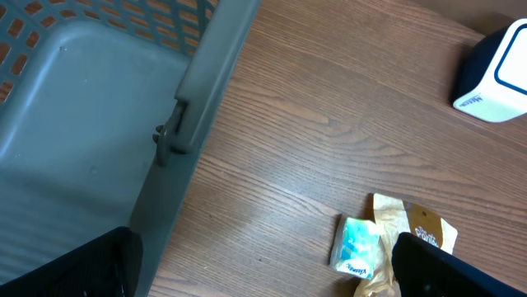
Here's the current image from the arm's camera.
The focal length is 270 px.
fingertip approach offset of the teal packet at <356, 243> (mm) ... 191
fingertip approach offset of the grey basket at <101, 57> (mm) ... 295
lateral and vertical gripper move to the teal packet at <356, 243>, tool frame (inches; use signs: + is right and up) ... 4.8, -7.7
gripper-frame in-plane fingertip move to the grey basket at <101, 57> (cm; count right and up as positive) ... -21.4, 2.7
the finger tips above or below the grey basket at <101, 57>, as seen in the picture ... below
